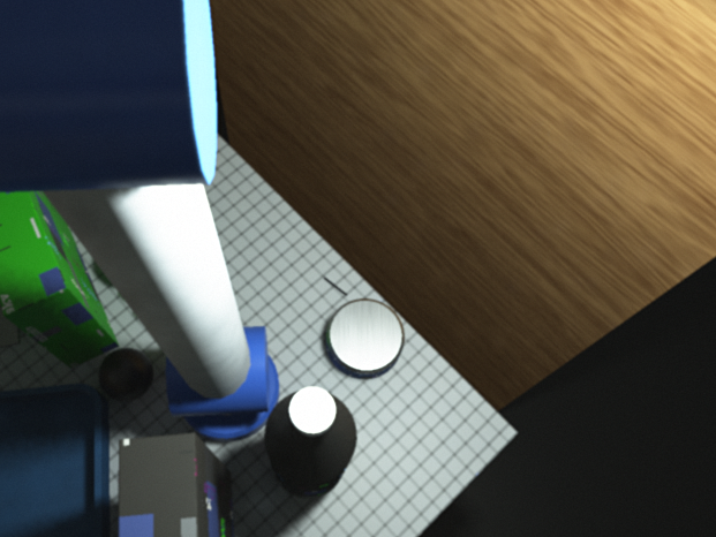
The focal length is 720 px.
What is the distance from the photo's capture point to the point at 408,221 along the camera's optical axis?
1287mm

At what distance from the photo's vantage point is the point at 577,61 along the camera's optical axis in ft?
2.393

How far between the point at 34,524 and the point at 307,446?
1.195 ft

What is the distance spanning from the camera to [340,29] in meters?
1.025

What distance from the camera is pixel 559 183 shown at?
34.78 inches

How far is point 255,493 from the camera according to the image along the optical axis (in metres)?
0.743

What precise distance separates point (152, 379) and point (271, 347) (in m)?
0.133

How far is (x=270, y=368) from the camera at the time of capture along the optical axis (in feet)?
2.482

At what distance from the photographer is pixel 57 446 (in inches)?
29.18

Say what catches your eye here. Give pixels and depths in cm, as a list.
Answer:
- can [364,339]: 77.6 cm
- ball [126,373]: 72.2 cm
- bottle [310,443]: 51.8 cm

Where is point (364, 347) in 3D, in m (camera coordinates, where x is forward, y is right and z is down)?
(0.772, 0.007, 0.085)

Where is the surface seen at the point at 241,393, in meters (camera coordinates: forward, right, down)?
(0.653, -0.107, 0.114)

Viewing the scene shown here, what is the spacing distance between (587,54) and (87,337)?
0.570m

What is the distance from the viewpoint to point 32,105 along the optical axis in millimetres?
204
